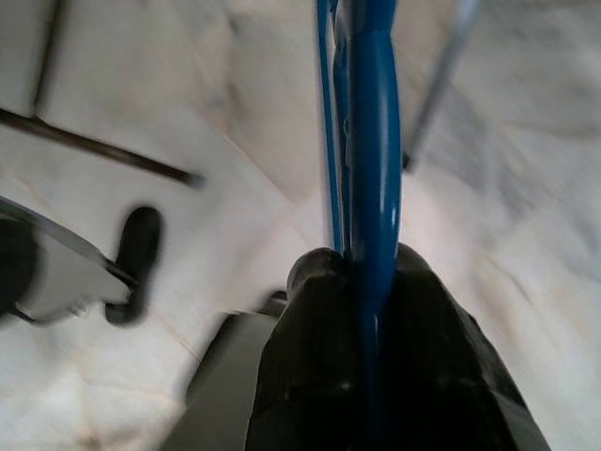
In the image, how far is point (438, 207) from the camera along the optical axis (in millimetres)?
630

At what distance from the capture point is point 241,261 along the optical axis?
2.030 ft

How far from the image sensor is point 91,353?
0.62m

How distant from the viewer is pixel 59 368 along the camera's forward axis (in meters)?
0.62

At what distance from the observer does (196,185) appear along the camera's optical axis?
2.016 ft

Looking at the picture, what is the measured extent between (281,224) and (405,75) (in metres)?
0.33

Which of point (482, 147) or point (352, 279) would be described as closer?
point (352, 279)

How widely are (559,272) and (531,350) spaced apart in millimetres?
141

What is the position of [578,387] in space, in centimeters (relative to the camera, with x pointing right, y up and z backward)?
(46.8, -28.2, -62.8)

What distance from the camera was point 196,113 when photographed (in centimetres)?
62.0

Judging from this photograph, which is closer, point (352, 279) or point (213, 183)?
point (352, 279)

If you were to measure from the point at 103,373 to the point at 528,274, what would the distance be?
730 millimetres

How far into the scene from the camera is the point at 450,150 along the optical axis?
2.075 ft

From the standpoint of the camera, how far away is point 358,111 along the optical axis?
0.229 ft

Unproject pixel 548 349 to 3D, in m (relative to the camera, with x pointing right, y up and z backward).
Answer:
(0.419, -0.220, -0.630)

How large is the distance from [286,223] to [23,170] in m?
0.44

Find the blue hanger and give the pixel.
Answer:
[372, 160]

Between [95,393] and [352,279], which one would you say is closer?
[352,279]
